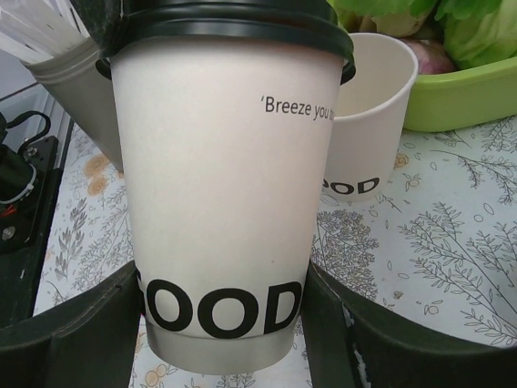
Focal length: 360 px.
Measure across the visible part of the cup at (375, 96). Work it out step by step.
Physical size ≈ 12.5 cm
Opposite edges: (355, 201), (387, 36)
Size in pixels = √((387 - 355)² + (201 - 36)²) = 168 px
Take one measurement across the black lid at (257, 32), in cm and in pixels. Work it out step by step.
Physical size ≈ 6.6 cm
Opposite edges: (120, 18), (352, 43)
Size in pixels = √((352 - 120)² + (43 - 18)²) = 233 px
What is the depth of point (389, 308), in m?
0.255
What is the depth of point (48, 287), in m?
0.382
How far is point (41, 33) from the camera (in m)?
0.290
